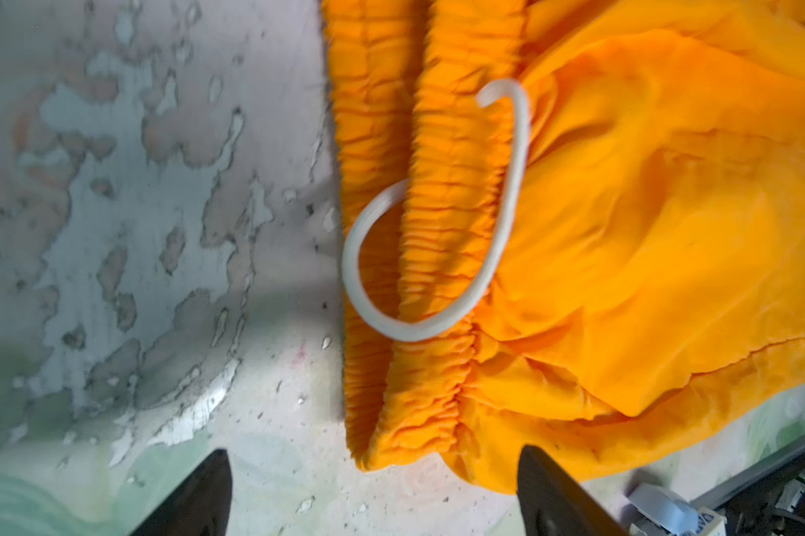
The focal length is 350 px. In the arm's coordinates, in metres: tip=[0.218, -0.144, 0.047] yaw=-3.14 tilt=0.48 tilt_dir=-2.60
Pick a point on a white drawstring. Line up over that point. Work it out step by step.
White drawstring: pixel (505, 220)
Where the gripper would land: (324, 382)
Error right in the picture ~ 0.046 m
Error up in the picture ~ 0.057 m
Picture right, in the arm's axes = (cos(yaw), sin(yaw)) = (cos(-3.14), sin(-3.14)) = (-1.000, -0.002)
Picture up, in the arm's axes = (-sin(yaw), cos(yaw)) = (0.002, -1.000)
Move = error right * picture right + error up * picture up = 0.046 * (-1.000, -0.002) + 0.057 * (0.002, -1.000) = (-0.046, -0.057) m
Goal = tip + move = (0.218, -0.144) + (-0.046, -0.057) = (0.172, -0.201) m
Length of the move = sqrt((-0.046)**2 + (-0.057)**2) = 0.073 m
Lined up already (within 0.02 m)? 0.073 >= 0.02, so no
